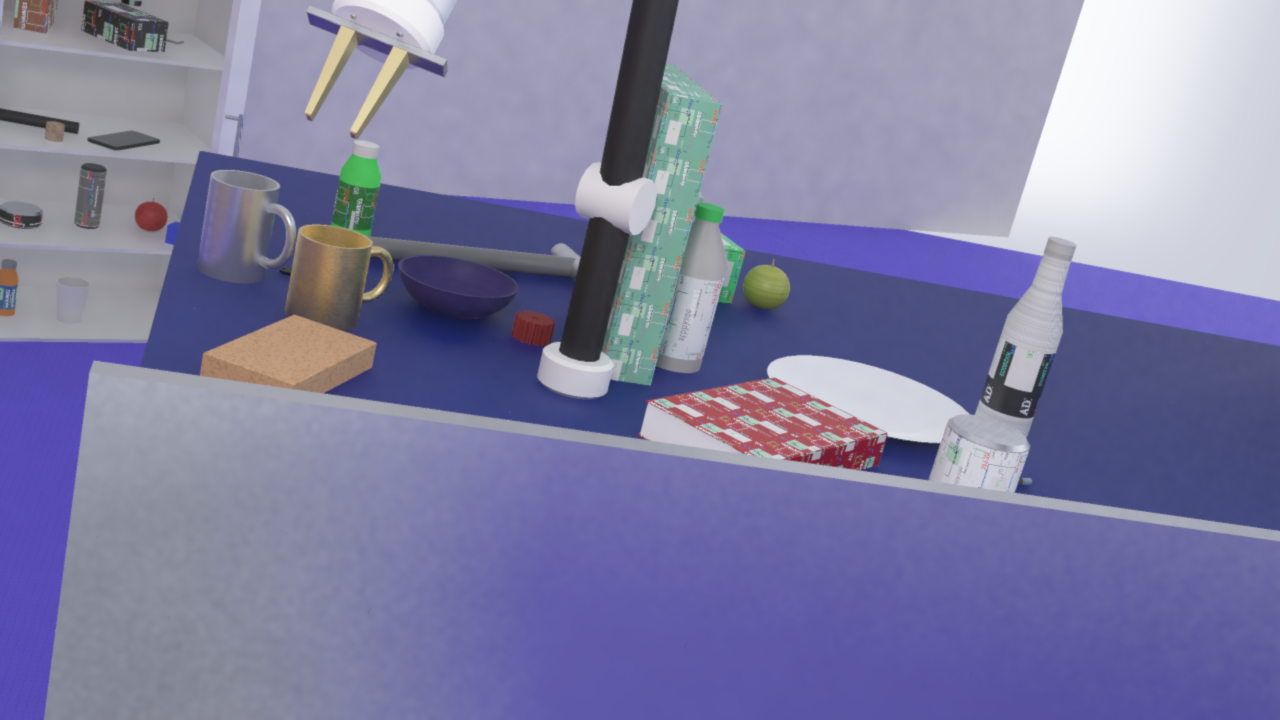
Question: Who's farther from the camera here, the box at (291,356) or the bottle at (358,189)?
Answer: bottle

Question: Where along the depth axis is the plate at (871,395), counting from the camera (metres)? Just the number.
Answer: 1.73

Question: Give the depth of the hammer at (499,260) relative to the camera. [metres] Just the number.
Answer: 1.84

Question: How far off is the bottle at (358,189) from the hammer at (499,260) (metres)? Just the number.
Answer: 0.18

Question: From the camera's viewpoint, is the surface at (317,358) closer in than the surface at (435,6)? Reply YES or NO.
Answer: NO

Question: Tell me which of the surface at (985,351) and the surface at (559,358) is more distant from the lens.
Answer: surface at (985,351)

Question: Is the surface at (641,189) nearer than 2.2 m to the camera or not? Reply YES or NO.
Answer: YES

